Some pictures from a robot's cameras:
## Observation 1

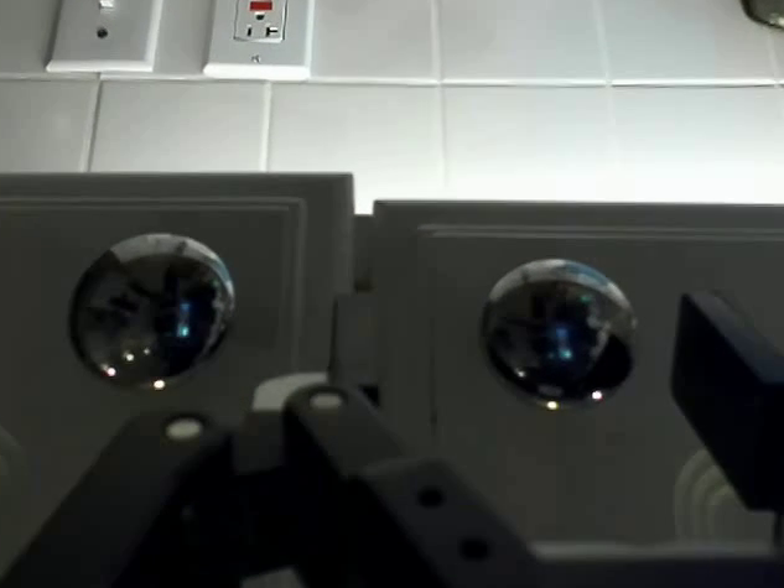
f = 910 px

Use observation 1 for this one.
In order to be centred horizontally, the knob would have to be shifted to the right.
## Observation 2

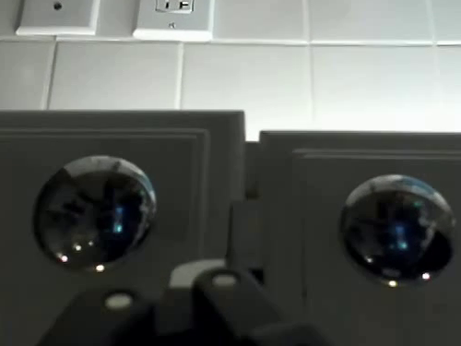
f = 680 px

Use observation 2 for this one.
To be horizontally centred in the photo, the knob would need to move right.
